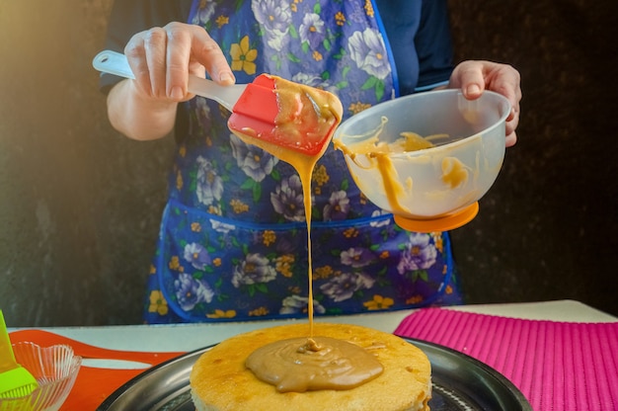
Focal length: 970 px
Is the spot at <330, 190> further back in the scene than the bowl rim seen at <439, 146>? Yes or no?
Yes.

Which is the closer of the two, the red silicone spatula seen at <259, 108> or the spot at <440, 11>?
The red silicone spatula seen at <259, 108>.

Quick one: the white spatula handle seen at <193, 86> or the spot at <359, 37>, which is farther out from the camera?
The spot at <359, 37>.

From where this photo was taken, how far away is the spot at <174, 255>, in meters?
1.26 meters.

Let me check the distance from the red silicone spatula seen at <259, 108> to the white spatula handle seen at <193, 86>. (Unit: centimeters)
9 centimeters.

